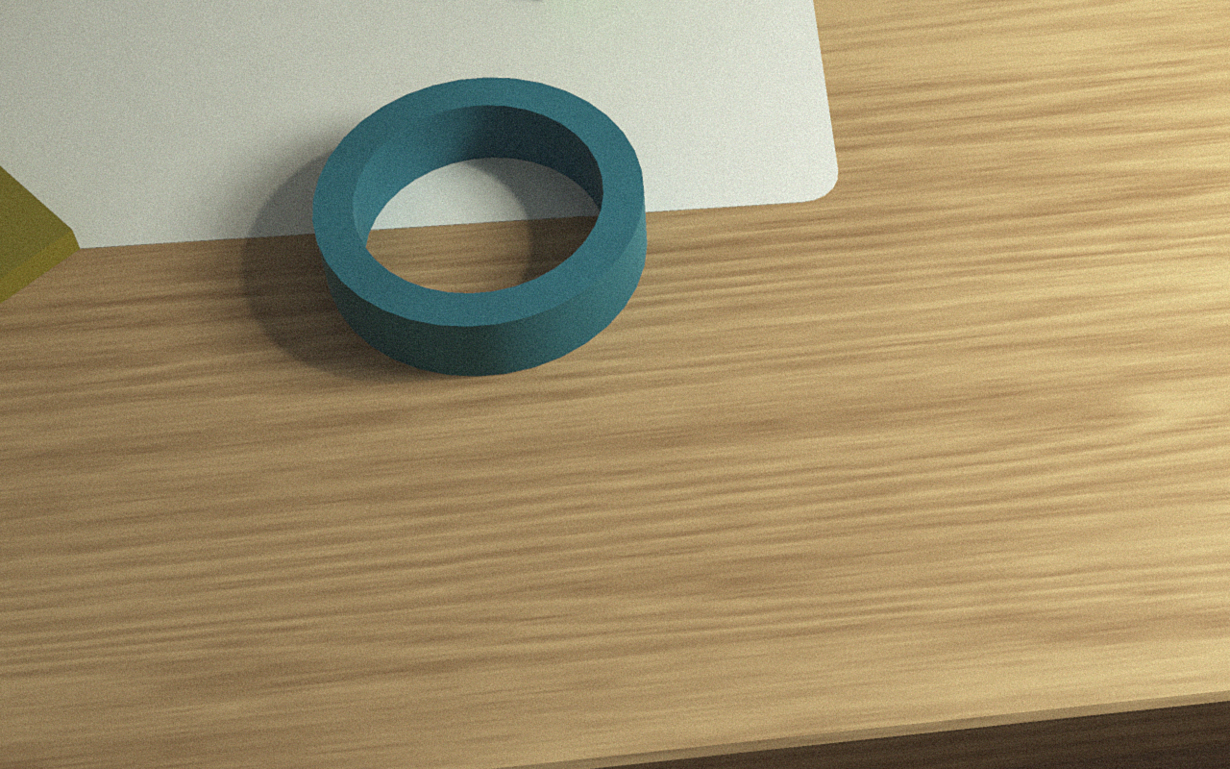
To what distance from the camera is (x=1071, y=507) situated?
1.799 feet

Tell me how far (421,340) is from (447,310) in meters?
0.013

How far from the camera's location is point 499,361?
0.580 meters

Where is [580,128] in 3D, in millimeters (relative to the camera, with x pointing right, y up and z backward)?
(-11, 79, -610)

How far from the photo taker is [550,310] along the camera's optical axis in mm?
569

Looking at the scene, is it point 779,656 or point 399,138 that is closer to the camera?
point 779,656

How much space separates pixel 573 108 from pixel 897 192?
0.346ft

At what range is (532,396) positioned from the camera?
58.0 centimetres

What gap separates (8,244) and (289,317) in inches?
3.66

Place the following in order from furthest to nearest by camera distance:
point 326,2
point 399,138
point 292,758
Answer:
point 326,2, point 399,138, point 292,758

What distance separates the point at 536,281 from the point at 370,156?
74 millimetres

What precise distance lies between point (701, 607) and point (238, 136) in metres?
0.234

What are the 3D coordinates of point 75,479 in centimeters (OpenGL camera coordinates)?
(-15.6, -2.7, -57.1)

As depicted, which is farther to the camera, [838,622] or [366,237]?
[366,237]

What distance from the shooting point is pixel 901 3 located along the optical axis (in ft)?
2.203

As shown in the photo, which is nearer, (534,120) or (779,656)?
(779,656)

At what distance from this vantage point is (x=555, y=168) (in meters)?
0.632

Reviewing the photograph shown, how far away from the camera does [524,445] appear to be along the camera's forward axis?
0.570m

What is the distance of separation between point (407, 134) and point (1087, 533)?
0.788 feet

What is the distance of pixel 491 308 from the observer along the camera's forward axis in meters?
0.569

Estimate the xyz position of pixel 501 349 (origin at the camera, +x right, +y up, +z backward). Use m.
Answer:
(-0.033, 0.010, -0.575)

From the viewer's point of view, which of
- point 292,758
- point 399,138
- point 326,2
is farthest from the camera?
point 326,2

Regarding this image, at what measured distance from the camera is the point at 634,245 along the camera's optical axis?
0.587 m
